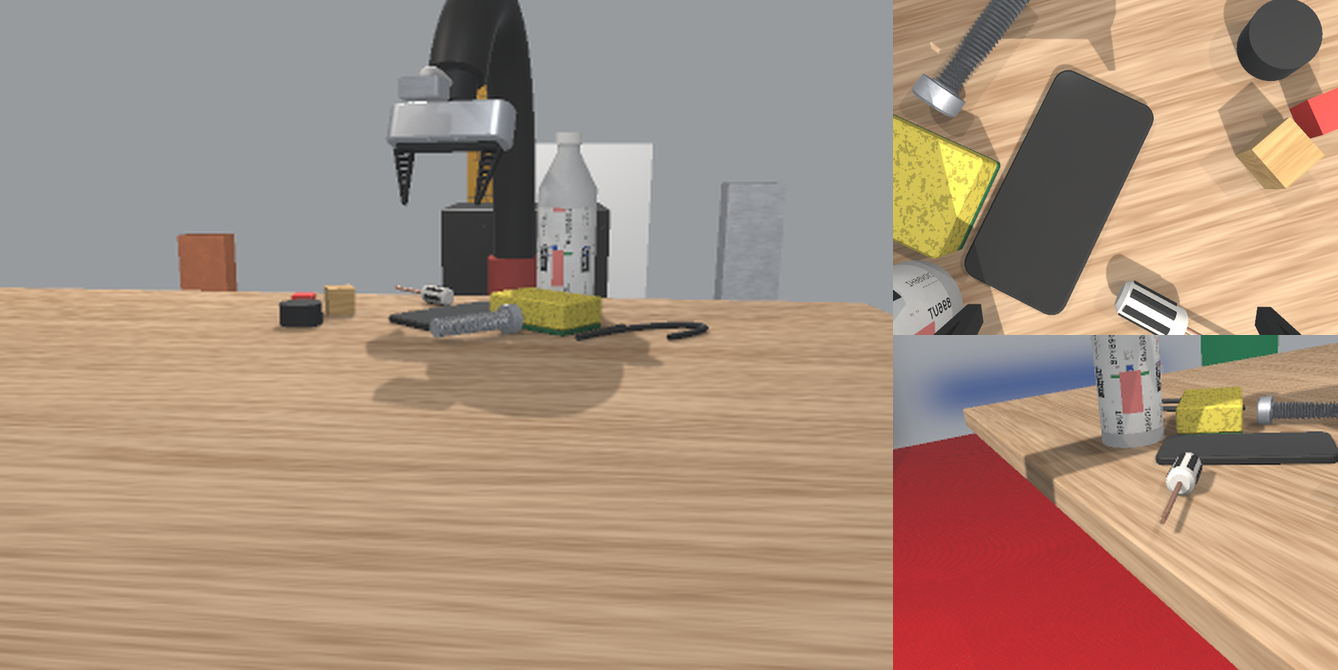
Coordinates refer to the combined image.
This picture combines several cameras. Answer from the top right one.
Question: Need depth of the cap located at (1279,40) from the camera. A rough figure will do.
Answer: Roughly 0.22 m from the viewpoint.

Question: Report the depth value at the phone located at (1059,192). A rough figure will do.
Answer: Around 0.23 m.

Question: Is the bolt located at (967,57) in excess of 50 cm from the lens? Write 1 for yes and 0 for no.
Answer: 0

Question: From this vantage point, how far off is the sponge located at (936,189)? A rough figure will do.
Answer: 0.21 m.

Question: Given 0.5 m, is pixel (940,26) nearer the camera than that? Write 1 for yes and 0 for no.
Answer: 1

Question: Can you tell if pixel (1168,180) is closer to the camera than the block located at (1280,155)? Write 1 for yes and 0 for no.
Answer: 0

